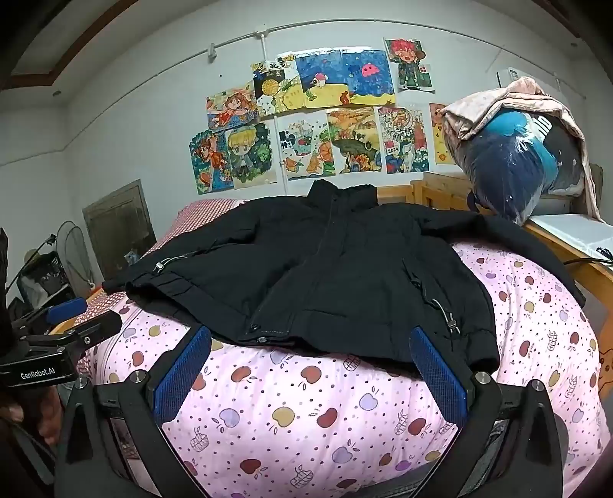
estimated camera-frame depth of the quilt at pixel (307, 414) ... 6.2 inches
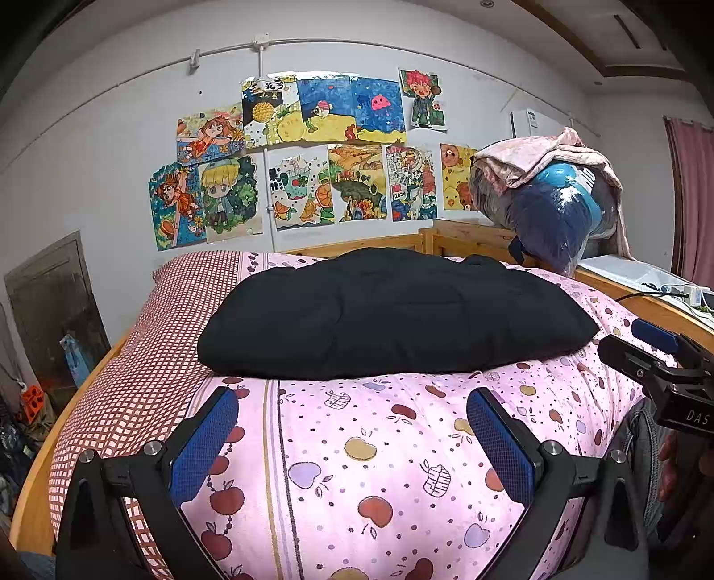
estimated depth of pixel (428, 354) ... 9.7 inches
